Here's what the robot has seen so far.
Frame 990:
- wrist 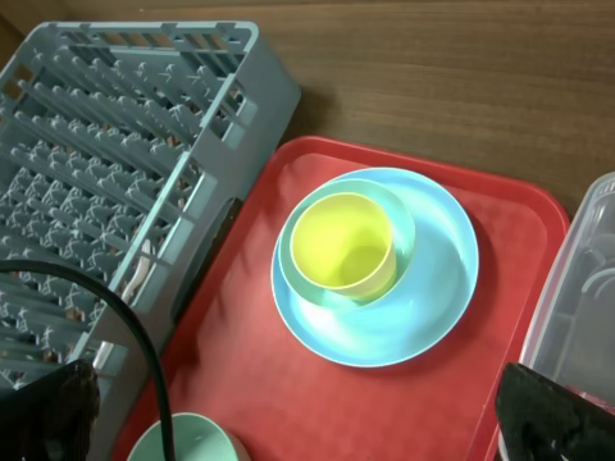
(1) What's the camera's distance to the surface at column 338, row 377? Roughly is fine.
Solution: 36 centimeters
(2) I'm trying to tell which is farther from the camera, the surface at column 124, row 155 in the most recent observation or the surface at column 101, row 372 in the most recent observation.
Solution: the surface at column 124, row 155 in the most recent observation
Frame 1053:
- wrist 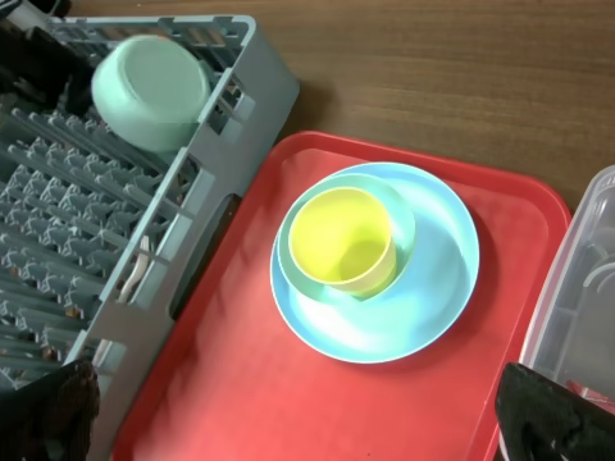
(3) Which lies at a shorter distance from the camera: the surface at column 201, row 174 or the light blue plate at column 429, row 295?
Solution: the light blue plate at column 429, row 295
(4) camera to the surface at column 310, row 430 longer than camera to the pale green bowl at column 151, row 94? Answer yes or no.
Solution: no
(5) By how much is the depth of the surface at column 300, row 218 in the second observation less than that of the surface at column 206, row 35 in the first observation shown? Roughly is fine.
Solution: 17 centimeters
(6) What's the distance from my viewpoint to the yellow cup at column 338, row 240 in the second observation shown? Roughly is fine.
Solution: 35 centimeters
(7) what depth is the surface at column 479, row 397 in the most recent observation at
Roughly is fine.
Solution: 31 centimeters
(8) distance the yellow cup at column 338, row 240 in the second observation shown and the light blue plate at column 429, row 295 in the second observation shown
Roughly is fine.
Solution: 9 centimeters
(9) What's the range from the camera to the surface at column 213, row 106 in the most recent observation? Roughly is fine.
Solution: 41 centimeters
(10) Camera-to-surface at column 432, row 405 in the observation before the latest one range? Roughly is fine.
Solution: 32 centimeters
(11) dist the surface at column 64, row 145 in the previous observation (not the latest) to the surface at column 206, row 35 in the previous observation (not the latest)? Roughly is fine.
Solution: 31 centimeters
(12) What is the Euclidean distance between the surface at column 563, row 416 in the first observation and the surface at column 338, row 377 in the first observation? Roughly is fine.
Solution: 30 centimeters
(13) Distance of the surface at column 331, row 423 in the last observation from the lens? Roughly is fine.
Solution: 34 centimeters
